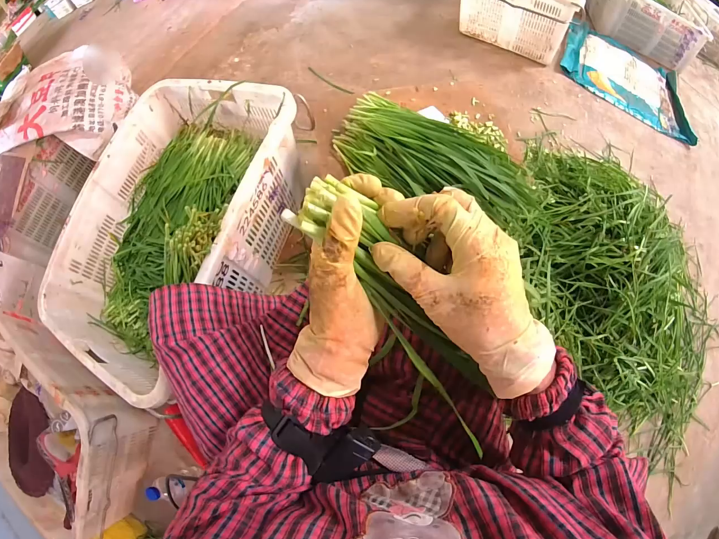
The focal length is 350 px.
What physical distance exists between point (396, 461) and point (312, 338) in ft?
0.626

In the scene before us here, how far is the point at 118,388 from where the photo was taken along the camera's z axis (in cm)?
47.1

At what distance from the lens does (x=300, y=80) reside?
1.113 meters

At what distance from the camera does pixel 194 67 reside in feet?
3.881

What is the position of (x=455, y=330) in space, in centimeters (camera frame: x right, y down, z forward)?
(6.5, 4.2, 22.5)

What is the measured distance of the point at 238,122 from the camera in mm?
745

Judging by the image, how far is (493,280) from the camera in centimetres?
20.9

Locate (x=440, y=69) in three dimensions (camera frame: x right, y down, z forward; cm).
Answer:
(29.0, -71.9, 106.9)

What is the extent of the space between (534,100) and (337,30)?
0.847 m

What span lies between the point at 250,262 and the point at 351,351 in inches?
18.82

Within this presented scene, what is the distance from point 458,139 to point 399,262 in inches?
17.85

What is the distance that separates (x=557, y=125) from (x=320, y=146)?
32.99 inches

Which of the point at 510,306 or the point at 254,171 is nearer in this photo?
the point at 510,306

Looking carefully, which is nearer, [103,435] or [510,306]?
[510,306]

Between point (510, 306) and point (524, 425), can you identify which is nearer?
point (510, 306)

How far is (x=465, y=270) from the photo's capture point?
0.213 metres

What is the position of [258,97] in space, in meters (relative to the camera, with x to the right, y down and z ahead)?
(-0.219, -0.365, 0.654)

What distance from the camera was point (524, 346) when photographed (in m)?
0.216

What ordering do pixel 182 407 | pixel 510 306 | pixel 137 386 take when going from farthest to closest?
pixel 137 386 → pixel 182 407 → pixel 510 306

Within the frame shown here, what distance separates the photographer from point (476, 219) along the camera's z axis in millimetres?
216

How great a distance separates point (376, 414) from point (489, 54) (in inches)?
51.72

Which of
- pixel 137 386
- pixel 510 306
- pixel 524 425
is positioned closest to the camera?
pixel 510 306

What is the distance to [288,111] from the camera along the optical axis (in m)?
0.618
